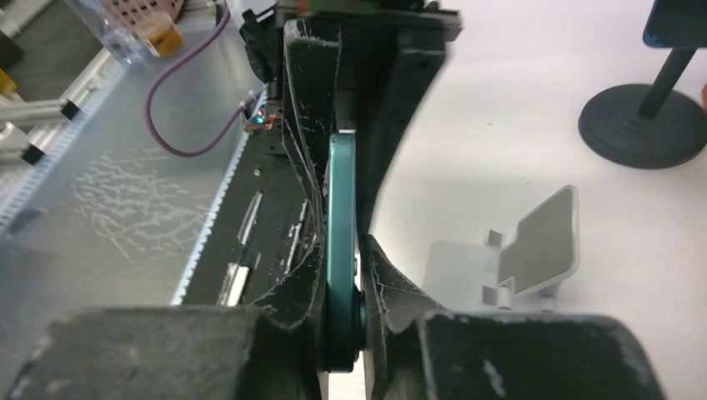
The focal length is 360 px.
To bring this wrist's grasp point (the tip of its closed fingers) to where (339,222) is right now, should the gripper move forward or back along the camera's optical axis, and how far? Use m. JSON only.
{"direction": "back", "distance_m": 0.049}

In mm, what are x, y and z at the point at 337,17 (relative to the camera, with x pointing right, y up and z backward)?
(-6, 72, -142)

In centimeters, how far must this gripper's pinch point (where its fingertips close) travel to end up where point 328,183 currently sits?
5.1

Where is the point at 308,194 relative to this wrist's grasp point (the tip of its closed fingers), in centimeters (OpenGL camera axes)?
(-2.6, 2.1, -8.0)

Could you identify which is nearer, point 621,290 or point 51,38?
point 621,290

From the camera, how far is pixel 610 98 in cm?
39.4

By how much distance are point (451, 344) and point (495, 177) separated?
1.276ft

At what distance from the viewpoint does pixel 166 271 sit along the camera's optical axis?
0.416 metres

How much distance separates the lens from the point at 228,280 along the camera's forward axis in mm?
390

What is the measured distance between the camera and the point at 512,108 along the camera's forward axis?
1.440ft

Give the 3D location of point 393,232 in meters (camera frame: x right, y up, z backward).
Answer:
(0.045, -0.033, -0.382)

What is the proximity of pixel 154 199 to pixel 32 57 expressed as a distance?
360.1 centimetres

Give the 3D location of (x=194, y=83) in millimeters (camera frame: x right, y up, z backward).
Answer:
(-277, 207, -631)

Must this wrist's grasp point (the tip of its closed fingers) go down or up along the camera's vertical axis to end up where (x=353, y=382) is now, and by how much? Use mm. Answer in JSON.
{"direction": "down", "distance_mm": 140}

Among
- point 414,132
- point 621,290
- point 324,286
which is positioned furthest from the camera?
point 414,132

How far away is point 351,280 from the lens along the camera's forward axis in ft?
0.318

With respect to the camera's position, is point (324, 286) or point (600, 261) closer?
point (324, 286)

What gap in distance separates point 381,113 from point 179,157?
0.448m

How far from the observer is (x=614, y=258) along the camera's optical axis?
31.7 cm

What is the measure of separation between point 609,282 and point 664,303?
3.9 centimetres

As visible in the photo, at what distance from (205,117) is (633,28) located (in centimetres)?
61.6

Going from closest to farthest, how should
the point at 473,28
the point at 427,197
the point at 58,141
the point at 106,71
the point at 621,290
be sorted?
the point at 621,290, the point at 427,197, the point at 473,28, the point at 58,141, the point at 106,71

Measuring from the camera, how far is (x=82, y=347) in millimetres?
33

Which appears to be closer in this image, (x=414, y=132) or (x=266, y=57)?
(x=266, y=57)

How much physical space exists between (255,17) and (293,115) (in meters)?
0.252

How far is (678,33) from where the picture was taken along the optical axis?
0.863ft

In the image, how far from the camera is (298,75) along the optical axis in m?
0.148
